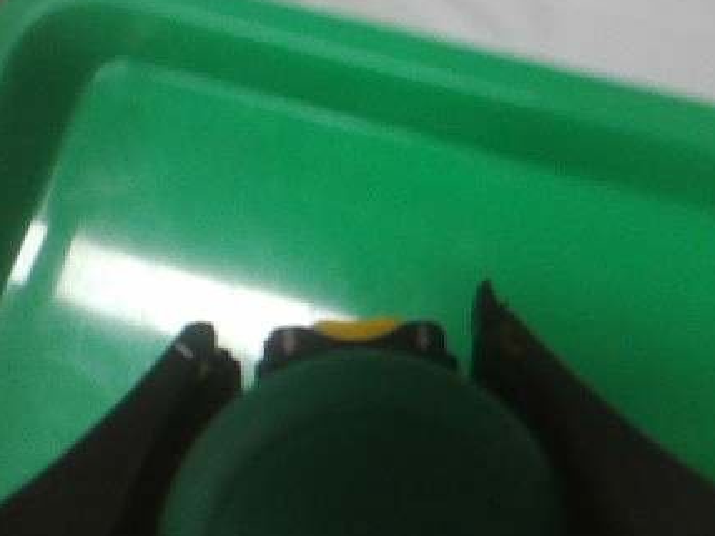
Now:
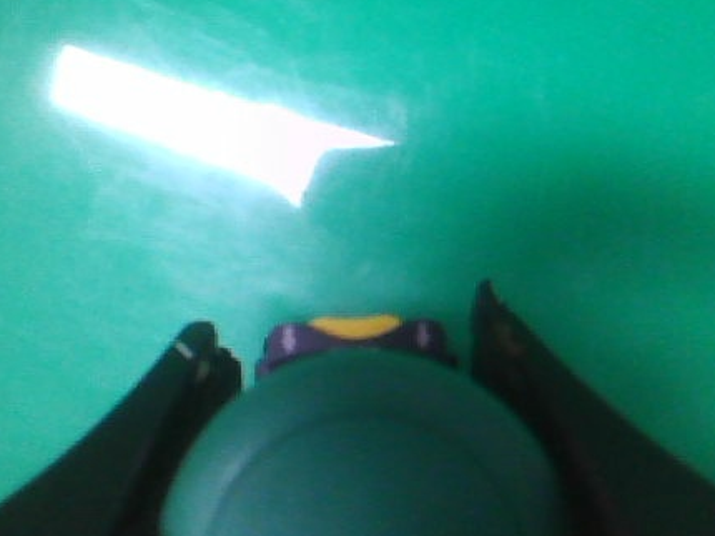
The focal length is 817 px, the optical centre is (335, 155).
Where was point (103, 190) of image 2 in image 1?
hidden
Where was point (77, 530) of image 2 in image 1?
on the gripper
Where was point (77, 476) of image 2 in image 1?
on the gripper
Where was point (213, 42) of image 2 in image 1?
hidden
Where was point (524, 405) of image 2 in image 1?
on the gripper
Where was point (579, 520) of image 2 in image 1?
on the gripper
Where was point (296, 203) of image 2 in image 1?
hidden
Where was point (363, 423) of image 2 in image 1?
moved
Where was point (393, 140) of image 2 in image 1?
hidden
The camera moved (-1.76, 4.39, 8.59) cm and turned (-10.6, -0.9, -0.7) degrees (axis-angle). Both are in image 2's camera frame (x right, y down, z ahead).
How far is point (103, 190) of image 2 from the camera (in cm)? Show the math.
In image 1: hidden, so can't triangulate
Depth by eye ≈ 16.1 cm
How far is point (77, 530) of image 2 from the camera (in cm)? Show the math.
In image 1: it moves with the camera, so can't triangulate
Depth by eye ≈ 6.8 cm
